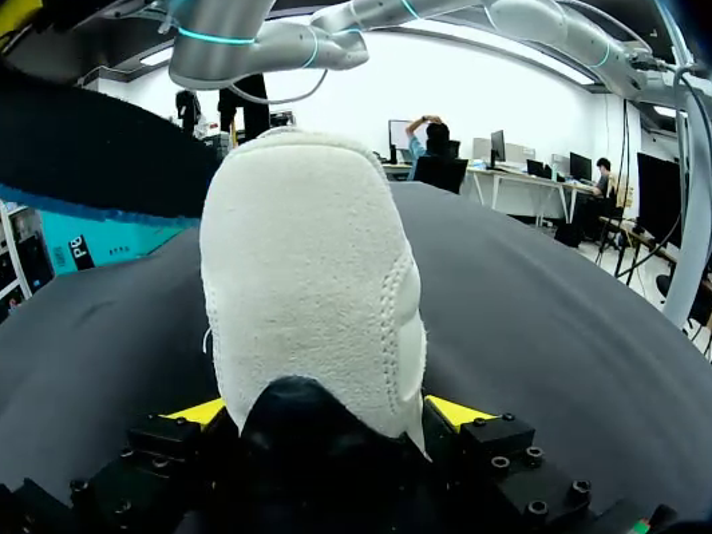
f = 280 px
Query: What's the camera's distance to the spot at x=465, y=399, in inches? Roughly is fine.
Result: Around 5 inches
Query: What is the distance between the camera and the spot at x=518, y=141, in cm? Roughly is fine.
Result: Around 314 centimetres
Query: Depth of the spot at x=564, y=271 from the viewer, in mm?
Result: Around 275 millimetres
